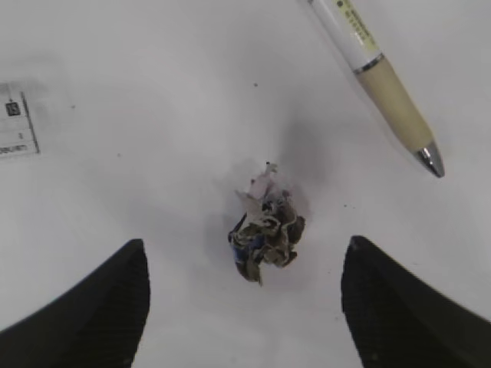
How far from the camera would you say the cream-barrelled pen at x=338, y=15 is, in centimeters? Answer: 13.2 centimeters.
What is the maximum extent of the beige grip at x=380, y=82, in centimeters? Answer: 3.6 centimeters.
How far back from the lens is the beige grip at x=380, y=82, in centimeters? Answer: 13.7 centimeters.
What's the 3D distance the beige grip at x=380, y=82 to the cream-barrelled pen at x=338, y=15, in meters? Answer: 0.028 meters.
